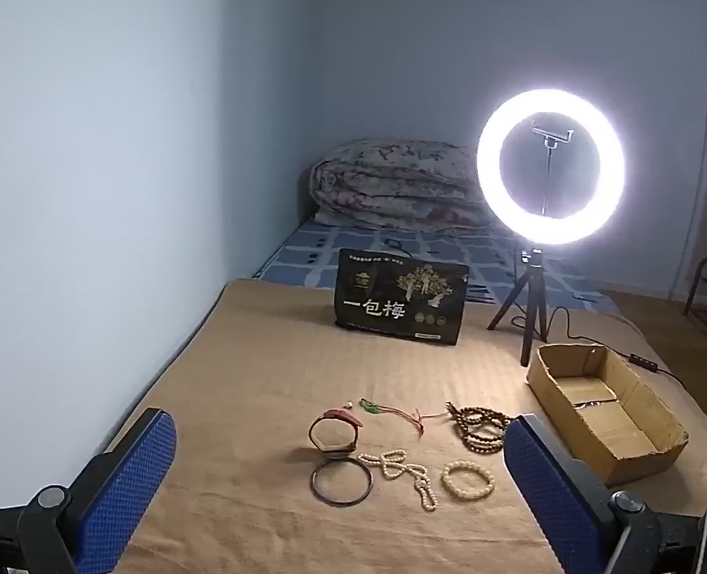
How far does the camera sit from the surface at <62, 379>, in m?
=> Approximately 0.351 m
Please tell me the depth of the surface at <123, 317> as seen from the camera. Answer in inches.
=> Approximately 18.7 in
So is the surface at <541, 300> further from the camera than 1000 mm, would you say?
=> No
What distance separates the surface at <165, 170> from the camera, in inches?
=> Approximately 21.3 in
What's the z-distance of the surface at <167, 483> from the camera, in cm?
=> Approximately 37.6 cm
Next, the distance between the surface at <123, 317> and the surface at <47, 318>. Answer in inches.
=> Approximately 5.8 in
